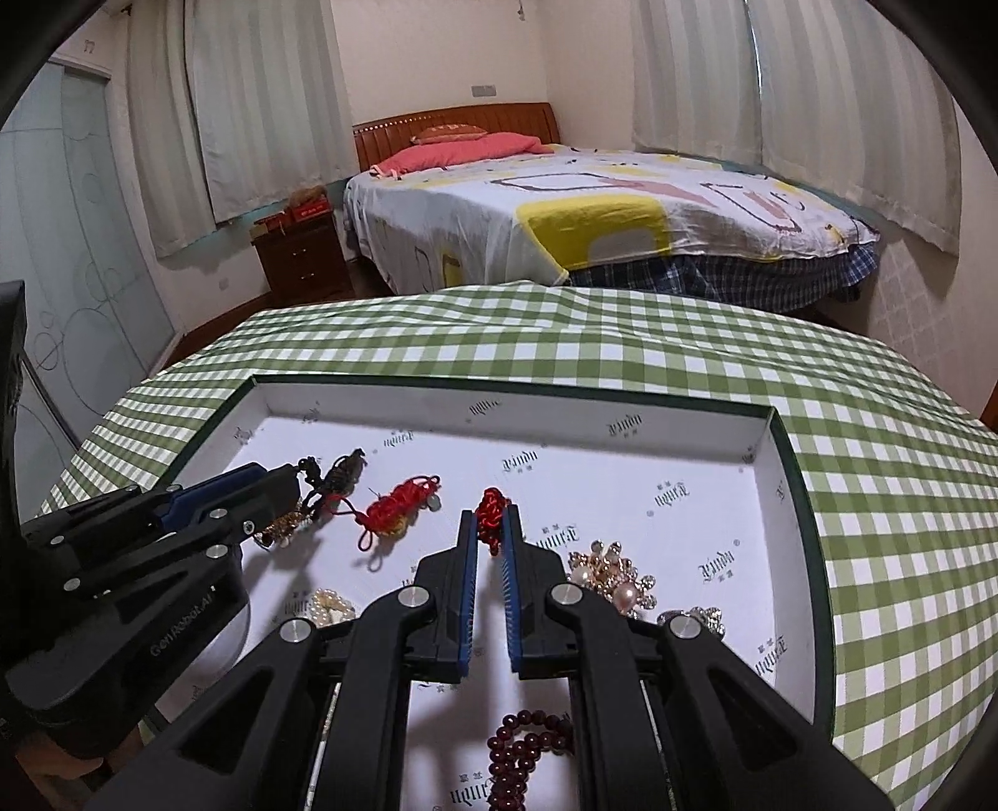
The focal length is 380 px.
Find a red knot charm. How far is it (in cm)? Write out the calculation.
Position in the image: (491, 509)
Endpoints: (484, 543), (497, 487)
Apparent size = √((497 − 484)² + (543 − 487)²) = 57 px
Real size ≈ 1.9 cm
Distance from the camera = focal length × real size / apparent size = 380 × 1.9 / 57 = 12.7 cm
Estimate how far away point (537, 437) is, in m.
0.200
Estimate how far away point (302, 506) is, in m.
0.180
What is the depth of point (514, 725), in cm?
9.6
